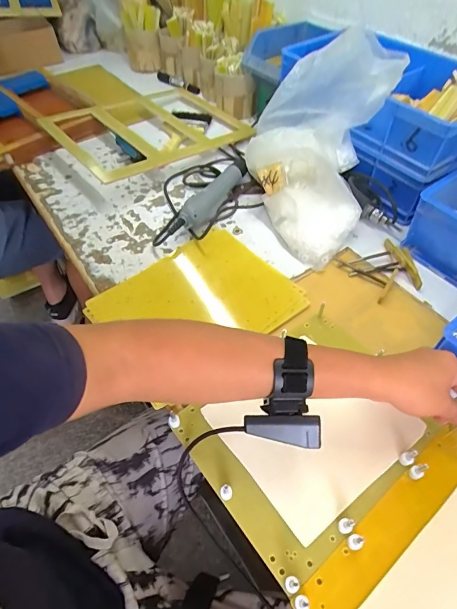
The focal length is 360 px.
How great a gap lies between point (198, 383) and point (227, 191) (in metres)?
0.41

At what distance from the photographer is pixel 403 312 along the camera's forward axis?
0.50 m

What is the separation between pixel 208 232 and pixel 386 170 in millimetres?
305

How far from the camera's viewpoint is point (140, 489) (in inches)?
19.23

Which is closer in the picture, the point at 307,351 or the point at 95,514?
the point at 307,351

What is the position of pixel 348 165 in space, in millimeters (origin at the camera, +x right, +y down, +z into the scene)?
(193, -223, 586)

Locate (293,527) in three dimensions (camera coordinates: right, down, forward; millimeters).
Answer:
(62, 209, 342)

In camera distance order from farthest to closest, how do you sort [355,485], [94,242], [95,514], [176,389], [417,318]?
[94,242] > [417,318] > [95,514] > [355,485] > [176,389]

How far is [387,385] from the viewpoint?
32.5cm

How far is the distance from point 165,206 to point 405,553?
57.0 cm

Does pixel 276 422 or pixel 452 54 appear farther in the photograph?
pixel 452 54

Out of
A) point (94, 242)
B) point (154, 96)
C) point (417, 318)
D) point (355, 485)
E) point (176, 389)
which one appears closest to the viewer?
point (176, 389)

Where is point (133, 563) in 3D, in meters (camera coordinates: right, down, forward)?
(-0.111, 0.304, 0.427)

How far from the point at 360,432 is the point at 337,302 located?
18.5 centimetres

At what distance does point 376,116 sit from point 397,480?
49.6 centimetres

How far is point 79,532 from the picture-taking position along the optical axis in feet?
1.37

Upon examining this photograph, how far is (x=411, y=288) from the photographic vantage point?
534 millimetres

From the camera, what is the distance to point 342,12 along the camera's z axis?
710mm

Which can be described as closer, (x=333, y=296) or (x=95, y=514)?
(x=95, y=514)

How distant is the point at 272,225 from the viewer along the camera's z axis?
59.8 cm

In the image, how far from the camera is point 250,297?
1.641ft

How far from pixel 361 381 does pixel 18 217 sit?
778mm

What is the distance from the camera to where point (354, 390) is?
12.86 inches
